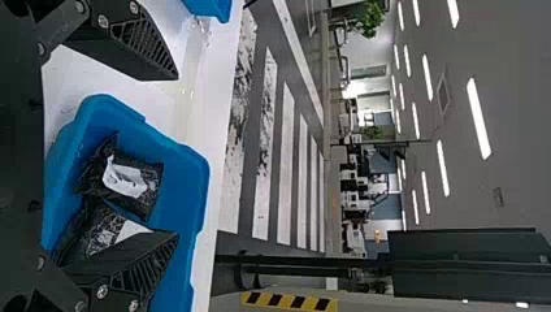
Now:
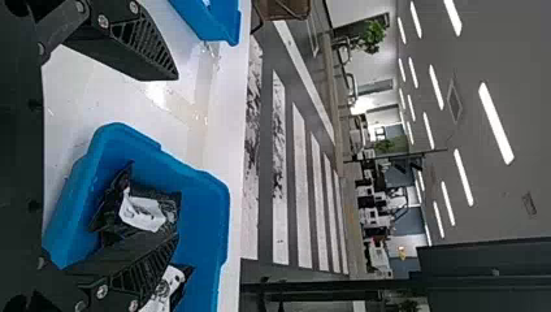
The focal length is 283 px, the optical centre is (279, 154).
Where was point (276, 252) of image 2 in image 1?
[256, 228]
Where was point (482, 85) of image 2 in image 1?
[471, 80]
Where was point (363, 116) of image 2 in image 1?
[353, 100]
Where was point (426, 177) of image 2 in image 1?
[409, 166]
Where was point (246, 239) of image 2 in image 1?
[226, 213]
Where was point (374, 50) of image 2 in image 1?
[371, 34]
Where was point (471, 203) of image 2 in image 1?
[447, 194]
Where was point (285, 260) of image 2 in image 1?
[264, 236]
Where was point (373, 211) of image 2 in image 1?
[354, 194]
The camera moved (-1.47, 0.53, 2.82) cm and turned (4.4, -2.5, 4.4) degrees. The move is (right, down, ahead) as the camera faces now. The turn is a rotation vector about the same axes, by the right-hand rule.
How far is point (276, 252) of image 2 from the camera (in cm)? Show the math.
In image 1: (256, 228)
Lens distortion: small
With the camera's turn undone = (256, 228) rotated by (-4.4, 2.5, -4.4) degrees = (275, 253)
Disparity in x = 275 - 276 = -1 px, too small to triangulate
Depth by eye: about 267.3 cm
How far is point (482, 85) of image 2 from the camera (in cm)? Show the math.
In image 1: (471, 80)
Lens distortion: small
With the camera's turn undone = (471, 80) rotated by (-4.4, 2.5, -4.4) degrees = (480, 86)
Disparity in x = 480 - 482 = -2 px, too small to triangulate
Depth by eye: about 428.5 cm
